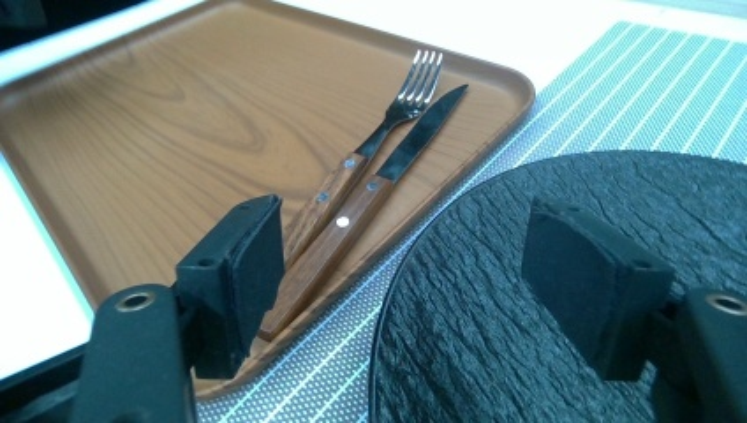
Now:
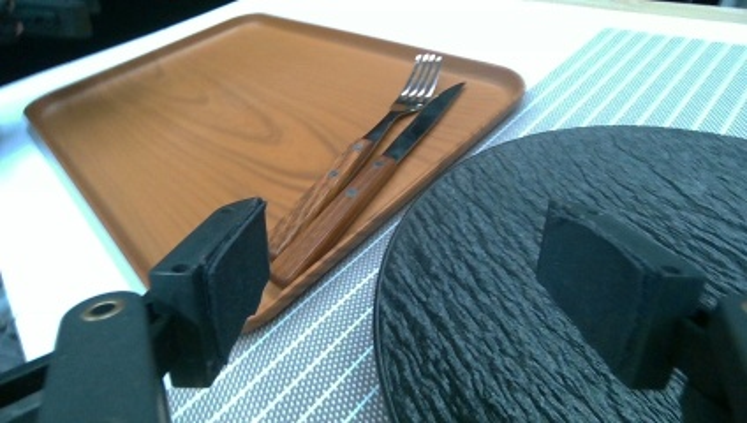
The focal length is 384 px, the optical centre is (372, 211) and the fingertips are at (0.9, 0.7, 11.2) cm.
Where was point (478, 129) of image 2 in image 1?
[483, 144]
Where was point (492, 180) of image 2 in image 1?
[501, 214]
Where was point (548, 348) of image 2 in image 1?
out of view
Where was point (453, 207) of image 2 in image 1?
[458, 247]
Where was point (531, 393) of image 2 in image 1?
out of view
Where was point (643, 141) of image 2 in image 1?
[669, 170]
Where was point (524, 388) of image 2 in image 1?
out of view
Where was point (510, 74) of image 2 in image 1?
[517, 77]
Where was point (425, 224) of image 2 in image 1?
[426, 270]
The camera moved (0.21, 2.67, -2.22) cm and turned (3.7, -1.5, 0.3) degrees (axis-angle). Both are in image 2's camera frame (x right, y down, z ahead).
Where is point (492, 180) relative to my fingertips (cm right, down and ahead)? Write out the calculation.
Same point in image 1: (501, 214)
Lens distortion: small
With the camera's turn undone = (501, 214) rotated by (-3.7, 1.5, -0.3) degrees = (513, 238)
Disparity in y = 238 - 180 = 58 px
Pixels from centre = 238 - 211 = 27 px
Depth = (focal length * move down - pixels from centre * move ahead) / disparity = (384 * 2.67 - 27 * (-2.22)) / 58 = (1025.28 - (-59.94)) / 58 = 1085.22 / 58 = 18.7 cm
Right of the camera = (x - centre x) * depth / focal length = (492 - 372) * 18.7 / 384 = 5.8 cm
Down from the camera = (y - centre y) * depth / focal length = (180 - 211) * 18.7 / 384 = -1.5 cm
From the fingertips = (right, down, depth) - fingertips = (5.8, -1.5, 18.7) - (0.9, 0.7, 11.2) = (4.9, -2.2, 7.5) cm
Is that point where the fingertips would close? no
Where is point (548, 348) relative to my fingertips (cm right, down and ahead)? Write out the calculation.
Same point in image 1: out of view, so can't triangulate
Depth by eye ~ 13.4 cm
Right of the camera = (x - centre x) * depth / focal length = (548 - 372) * 13.4 / 384 = 6.1 cm
Down from the camera = (y - centre y) * depth / focal length = (348 - 211) * 13.4 / 384 = 4.8 cm
From the fingertips = (right, down, depth) - fingertips = (6.1, 4.8, 13.4) - (0.9, 0.7, 11.2) = (5.2, 4.1, 2.2) cm
Is that point where the fingertips would close? no
